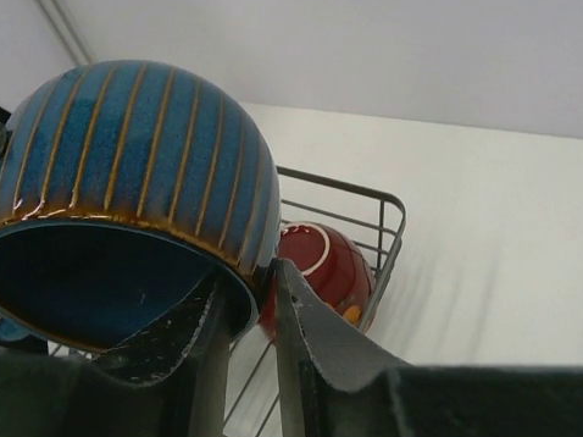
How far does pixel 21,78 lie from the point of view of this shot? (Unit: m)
0.694
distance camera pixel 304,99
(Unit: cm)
65.5
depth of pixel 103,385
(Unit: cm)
3.8
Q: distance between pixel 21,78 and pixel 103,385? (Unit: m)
0.799
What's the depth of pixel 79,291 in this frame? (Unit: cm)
15.6
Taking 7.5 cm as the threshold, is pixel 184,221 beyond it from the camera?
Yes
